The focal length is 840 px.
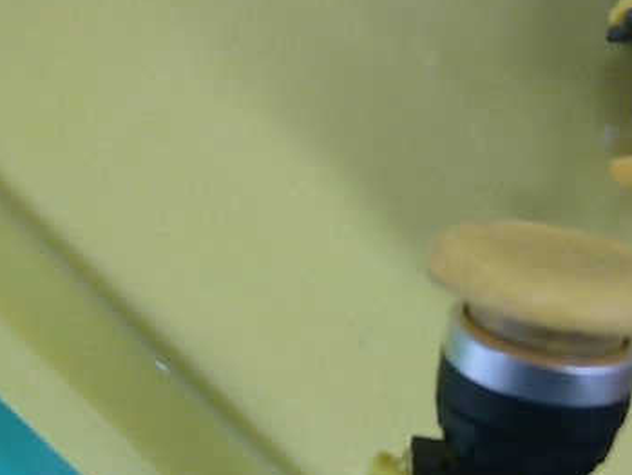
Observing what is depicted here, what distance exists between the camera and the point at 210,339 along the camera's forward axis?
225mm

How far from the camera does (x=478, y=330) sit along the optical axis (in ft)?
0.410

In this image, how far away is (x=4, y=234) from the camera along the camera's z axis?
0.225m

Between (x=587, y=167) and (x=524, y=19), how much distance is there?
42mm

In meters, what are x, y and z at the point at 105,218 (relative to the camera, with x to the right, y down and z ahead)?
(-0.054, -0.005, 0.227)

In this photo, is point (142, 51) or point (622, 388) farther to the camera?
point (142, 51)

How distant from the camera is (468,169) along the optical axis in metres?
0.217

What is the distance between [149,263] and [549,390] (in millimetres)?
134

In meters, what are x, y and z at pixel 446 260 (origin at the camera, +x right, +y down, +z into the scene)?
(0.021, 0.004, 0.132)

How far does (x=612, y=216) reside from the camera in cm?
21.3

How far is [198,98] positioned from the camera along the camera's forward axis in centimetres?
22.4

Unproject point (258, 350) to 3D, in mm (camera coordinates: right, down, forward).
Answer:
(-15, 30, 224)

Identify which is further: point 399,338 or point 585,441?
point 399,338

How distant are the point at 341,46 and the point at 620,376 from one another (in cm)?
12.9

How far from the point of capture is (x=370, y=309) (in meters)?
0.221

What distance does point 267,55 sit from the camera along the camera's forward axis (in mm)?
221

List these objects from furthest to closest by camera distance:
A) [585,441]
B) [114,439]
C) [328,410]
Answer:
[328,410] > [114,439] > [585,441]

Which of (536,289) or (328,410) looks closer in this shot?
(536,289)

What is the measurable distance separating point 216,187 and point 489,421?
122mm

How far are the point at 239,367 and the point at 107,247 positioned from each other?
4.6 cm

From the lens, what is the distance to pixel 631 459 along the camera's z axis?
21.6 cm

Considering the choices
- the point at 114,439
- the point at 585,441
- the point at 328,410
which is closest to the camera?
the point at 585,441

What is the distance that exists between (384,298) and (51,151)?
0.308ft
